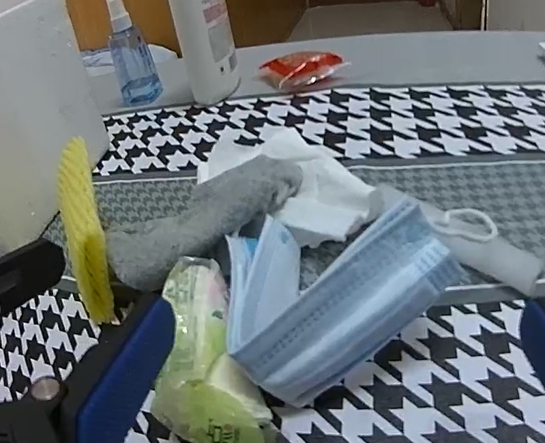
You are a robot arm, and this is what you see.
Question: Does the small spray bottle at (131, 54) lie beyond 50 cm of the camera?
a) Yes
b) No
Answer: b

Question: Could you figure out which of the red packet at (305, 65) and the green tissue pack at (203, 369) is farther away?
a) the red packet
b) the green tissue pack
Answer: a

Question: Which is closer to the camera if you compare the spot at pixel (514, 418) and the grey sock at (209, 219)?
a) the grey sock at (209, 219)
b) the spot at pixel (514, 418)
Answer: b

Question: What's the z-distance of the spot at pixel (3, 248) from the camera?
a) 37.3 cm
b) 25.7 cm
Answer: b

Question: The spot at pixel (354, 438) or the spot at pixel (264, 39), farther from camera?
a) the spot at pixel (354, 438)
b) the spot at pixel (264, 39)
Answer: b

